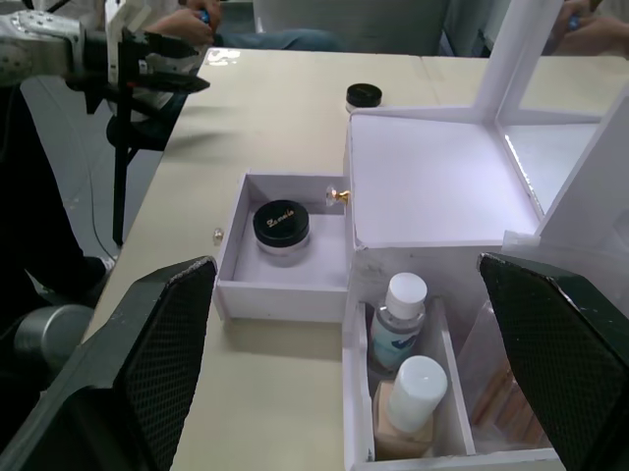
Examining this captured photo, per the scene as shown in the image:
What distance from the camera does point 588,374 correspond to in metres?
0.07

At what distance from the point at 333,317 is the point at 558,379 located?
260 millimetres

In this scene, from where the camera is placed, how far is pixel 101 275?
1.11m

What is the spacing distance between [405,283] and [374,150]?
0.13 m

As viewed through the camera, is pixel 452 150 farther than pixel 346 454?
Yes

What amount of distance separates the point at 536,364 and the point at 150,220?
0.41m

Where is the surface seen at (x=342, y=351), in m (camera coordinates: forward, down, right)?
(0.316, 0.097, 0.022)

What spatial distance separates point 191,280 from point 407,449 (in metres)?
0.19

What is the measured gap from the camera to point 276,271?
1.193ft

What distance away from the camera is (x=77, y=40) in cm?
40.3

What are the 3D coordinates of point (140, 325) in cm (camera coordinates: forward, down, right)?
(6.4, 1.5, -2.9)

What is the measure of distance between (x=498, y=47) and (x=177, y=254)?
34.1 centimetres

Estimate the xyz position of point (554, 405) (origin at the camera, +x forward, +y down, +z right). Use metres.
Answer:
(0.074, 0.033, 0.046)

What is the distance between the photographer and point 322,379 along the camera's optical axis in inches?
12.01

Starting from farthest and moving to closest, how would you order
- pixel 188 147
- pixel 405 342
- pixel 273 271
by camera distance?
1. pixel 188 147
2. pixel 273 271
3. pixel 405 342

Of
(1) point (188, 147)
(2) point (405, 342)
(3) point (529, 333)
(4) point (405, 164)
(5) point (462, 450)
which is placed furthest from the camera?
(1) point (188, 147)

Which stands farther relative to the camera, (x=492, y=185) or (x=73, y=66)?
(x=73, y=66)

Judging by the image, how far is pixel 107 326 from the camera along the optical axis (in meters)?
0.07

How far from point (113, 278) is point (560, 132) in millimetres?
431

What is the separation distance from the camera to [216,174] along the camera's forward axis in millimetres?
470

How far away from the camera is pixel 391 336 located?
246 millimetres

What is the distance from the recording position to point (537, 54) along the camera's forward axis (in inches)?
11.91

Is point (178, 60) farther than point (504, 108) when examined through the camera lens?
Yes
